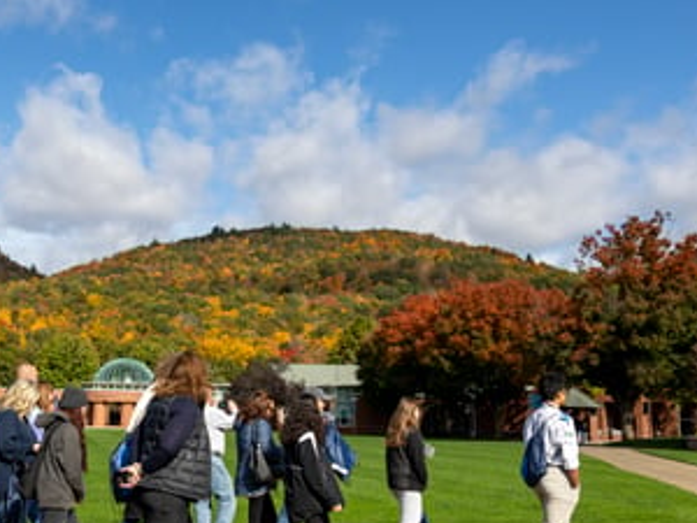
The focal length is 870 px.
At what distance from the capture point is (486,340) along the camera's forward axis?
4786cm

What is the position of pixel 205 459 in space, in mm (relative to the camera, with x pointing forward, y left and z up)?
(6008, 1008, -1400)

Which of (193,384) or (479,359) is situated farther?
(479,359)

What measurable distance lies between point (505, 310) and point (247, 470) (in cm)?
4121

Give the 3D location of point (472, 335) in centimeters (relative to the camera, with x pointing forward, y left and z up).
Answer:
(4860, -663, -410)

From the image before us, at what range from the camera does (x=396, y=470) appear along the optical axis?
9.24 metres

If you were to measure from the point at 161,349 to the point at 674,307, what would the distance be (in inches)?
1862

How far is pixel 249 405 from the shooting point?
855 centimetres

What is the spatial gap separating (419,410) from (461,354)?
40.6 m

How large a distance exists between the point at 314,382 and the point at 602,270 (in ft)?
97.1

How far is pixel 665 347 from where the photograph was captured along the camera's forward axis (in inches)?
1668

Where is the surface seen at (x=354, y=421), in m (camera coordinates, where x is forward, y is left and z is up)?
(66.95, -0.37, -12.36)

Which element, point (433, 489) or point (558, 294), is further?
point (558, 294)

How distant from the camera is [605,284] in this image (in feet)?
149

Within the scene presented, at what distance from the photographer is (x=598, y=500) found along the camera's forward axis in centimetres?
1544

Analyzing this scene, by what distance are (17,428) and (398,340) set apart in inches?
1847

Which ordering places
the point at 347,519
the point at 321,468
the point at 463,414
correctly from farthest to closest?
1. the point at 463,414
2. the point at 347,519
3. the point at 321,468

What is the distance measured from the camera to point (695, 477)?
71.2 ft

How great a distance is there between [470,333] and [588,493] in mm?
32355

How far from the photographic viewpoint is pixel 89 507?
41.2ft

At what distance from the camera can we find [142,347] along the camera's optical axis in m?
76.6

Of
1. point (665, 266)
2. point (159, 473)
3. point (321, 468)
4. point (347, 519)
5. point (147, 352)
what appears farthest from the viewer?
point (147, 352)

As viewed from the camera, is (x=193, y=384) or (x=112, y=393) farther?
(x=112, y=393)
